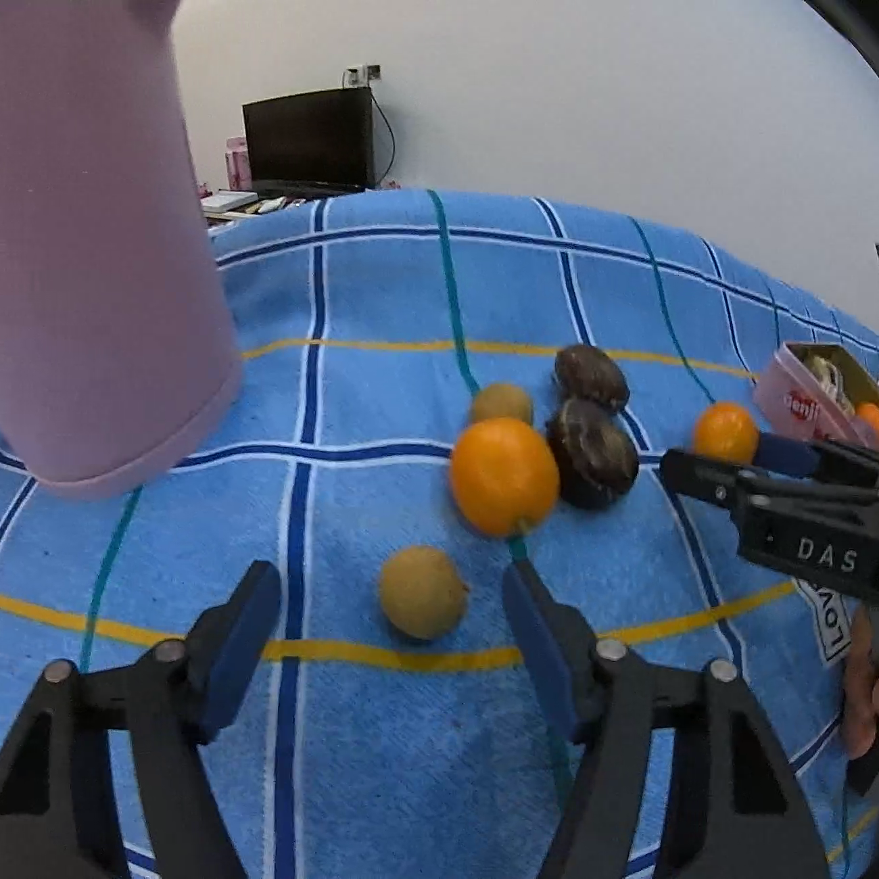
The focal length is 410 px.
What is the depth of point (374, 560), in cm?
13.3
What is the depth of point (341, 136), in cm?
124.0
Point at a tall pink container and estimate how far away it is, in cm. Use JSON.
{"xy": [64, 270], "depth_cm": 9.3}
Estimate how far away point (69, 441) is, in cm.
13.1
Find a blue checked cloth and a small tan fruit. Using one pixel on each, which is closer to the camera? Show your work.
Blue checked cloth: pixel (375, 297), depth ≈ 22.5 cm
Small tan fruit: pixel (422, 592), depth ≈ 11.0 cm
Comparison: 11.0 < 22.5
Closer: small tan fruit
